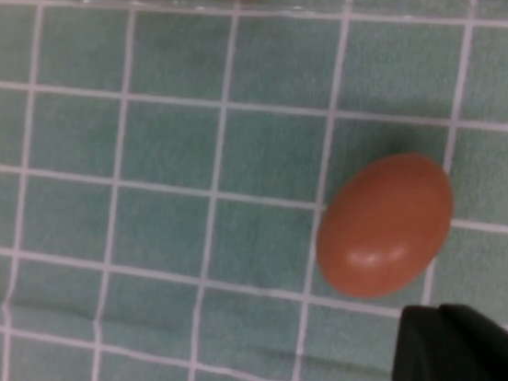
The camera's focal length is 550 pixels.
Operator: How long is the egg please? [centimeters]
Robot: ~6.5 centimeters
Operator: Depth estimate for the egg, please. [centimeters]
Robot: ~21.6 centimeters
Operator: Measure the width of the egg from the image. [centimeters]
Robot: ~4.6 centimeters
